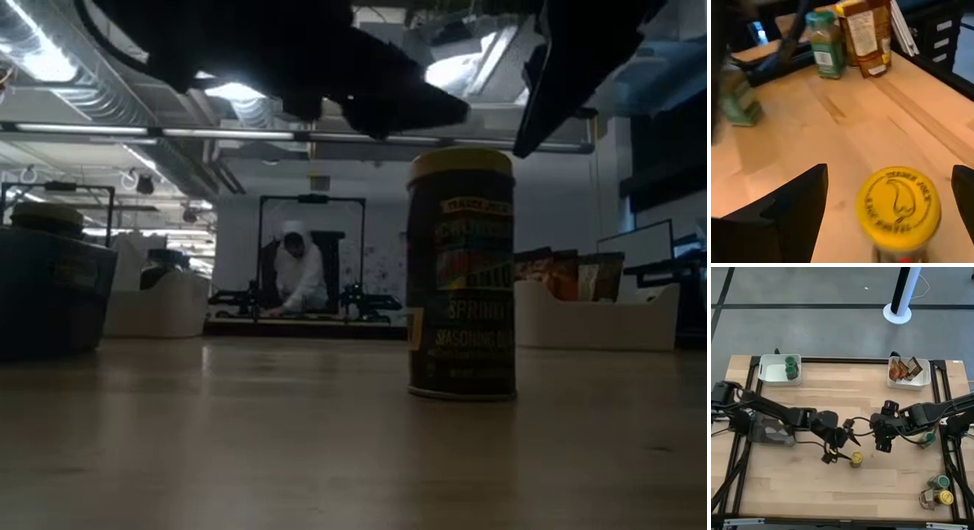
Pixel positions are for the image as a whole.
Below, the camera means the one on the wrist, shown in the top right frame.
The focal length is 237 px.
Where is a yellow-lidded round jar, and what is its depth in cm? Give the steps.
Location: (899, 208)
Endpoints: (857, 214), (940, 214)
Size in pixels = 940 − 857 = 83 px
Physical size ≈ 4.6 cm
Distance = focal length × physical size ÷ size in pixels = 237 × 4.6 ÷ 83 = 13.1 cm
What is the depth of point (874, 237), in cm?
12.6
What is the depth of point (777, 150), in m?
0.32
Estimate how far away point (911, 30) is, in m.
0.54
